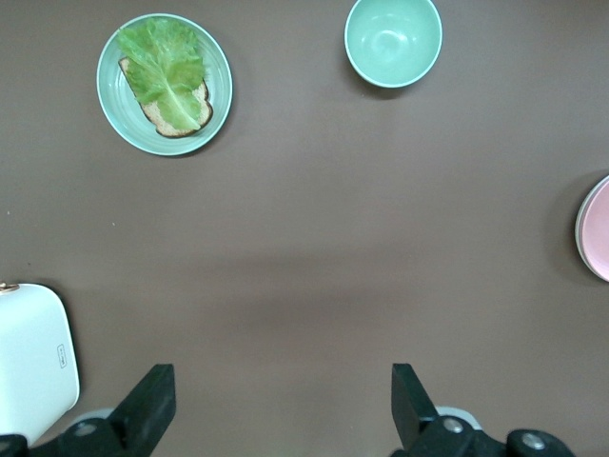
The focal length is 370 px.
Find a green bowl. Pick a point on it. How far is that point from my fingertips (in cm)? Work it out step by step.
Where the fingertips would meet: at (284, 372), depth ≈ 16.4 cm
Green bowl: at (392, 35), depth ≈ 54.1 cm
Ahead = object depth - fingertip depth = 54.1 - 16.4 = 37.7 cm
Right of the fingertips ≈ 13.6 cm
Down from the fingertips ≈ -35.3 cm
Distance = sqrt(ahead^2 + right^2 + down^2) = sqrt(37.7^2 + 13.6^2 + (-35.3)^2) = 53.4 cm
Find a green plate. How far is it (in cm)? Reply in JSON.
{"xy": [121, 109], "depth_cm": 55.4}
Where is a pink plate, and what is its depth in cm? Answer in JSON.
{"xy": [593, 218], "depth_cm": 58.3}
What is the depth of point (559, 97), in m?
0.56
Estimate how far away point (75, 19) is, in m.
0.54
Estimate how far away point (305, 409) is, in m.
0.65
